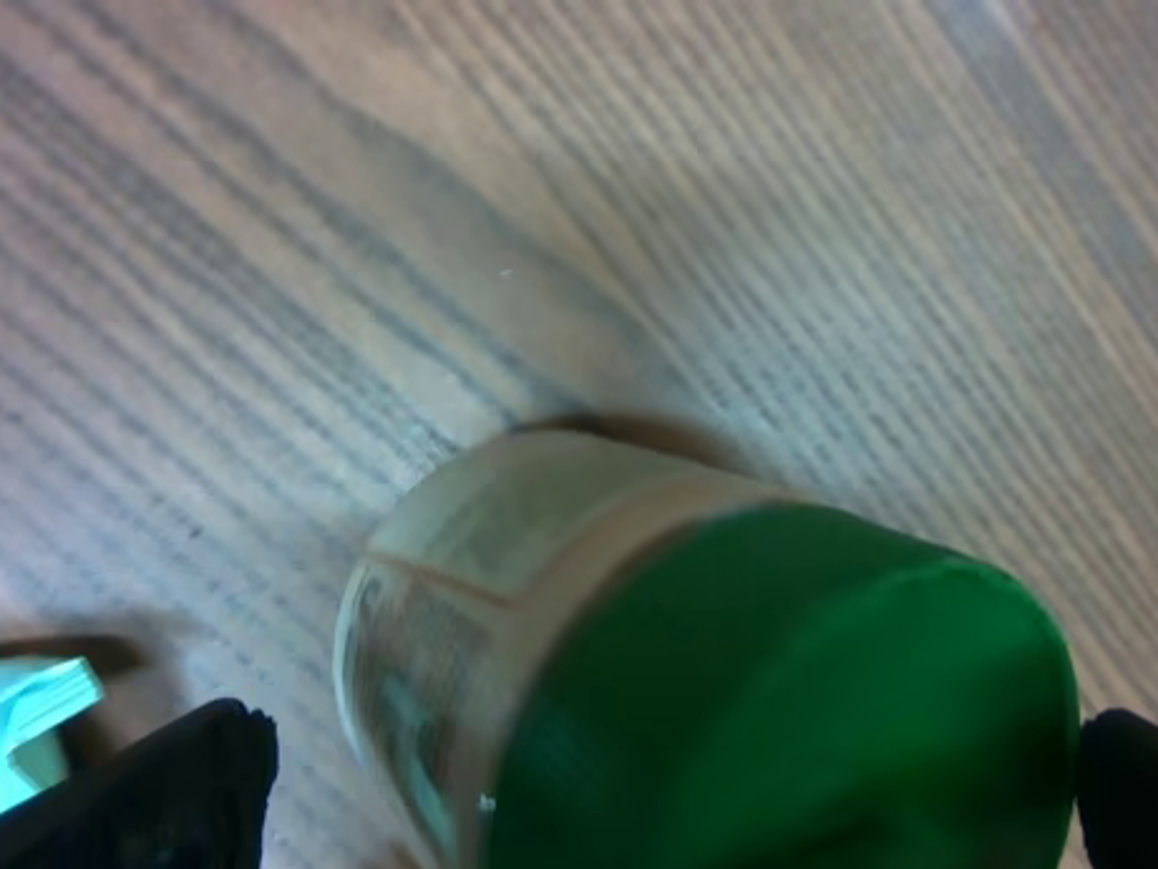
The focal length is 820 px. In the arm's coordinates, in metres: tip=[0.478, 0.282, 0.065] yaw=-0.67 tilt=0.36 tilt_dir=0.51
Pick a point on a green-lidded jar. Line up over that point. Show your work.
Green-lidded jar: pixel (706, 696)
Where the gripper would land: (688, 749)
Error right in the picture ≈ -0.001 m
Error up in the picture ≈ 0.014 m
Picture right, in the arm's axes = (cos(yaw), sin(yaw)) = (cos(-0.67), sin(-0.67)) = (0.784, -0.621)
Picture up, in the arm's axes = (-sin(yaw), cos(yaw)) = (0.621, 0.784)
Move = error right · picture right + error up · picture up = -0.001 · (0.784, -0.621) + 0.014 · (0.621, 0.784) = (0.008, 0.012) m
New position = tip + move = (0.478, 0.282) + (0.008, 0.012) = (0.486, 0.294) m
Distance to move = √(0.008² + 0.012²) = 0.014 m
Lined up already (within 0.02 m)? 0.014 < 0.02, so yes
